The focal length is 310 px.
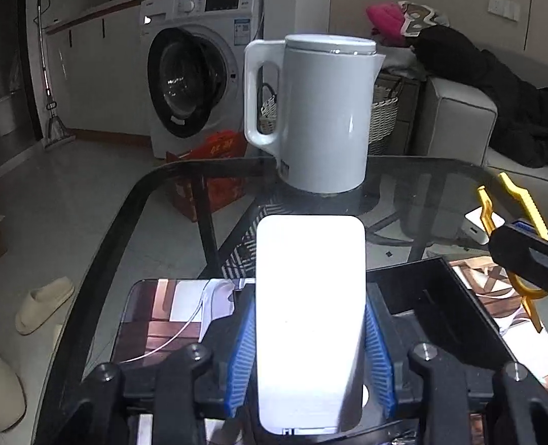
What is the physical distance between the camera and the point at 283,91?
416 mm

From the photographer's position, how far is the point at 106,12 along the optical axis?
126.1 centimetres

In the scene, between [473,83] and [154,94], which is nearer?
[473,83]

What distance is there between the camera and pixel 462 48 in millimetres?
800

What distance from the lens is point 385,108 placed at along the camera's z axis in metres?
0.925

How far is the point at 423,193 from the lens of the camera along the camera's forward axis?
1.512 ft

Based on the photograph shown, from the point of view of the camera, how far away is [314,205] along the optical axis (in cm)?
44.0

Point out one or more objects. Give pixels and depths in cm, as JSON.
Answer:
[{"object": "grey jug", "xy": [325, 112], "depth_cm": 39.8}, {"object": "white block", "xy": [310, 309], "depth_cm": 9.7}]

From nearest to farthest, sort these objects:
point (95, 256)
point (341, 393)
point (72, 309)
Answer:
point (341, 393) < point (72, 309) < point (95, 256)

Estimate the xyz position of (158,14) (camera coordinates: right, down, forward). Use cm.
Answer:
(-53.5, -89.0, 107.6)

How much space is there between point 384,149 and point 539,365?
3.217 ft

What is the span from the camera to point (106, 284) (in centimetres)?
31.9

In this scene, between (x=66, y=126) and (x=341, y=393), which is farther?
(x=66, y=126)

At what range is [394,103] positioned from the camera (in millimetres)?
961

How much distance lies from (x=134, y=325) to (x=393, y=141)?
1234mm

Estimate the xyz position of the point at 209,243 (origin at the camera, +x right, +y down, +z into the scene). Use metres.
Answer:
(-0.138, 0.043, 0.650)

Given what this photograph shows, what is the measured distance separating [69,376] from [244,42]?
1.173m

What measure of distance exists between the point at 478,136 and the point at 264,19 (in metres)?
0.858
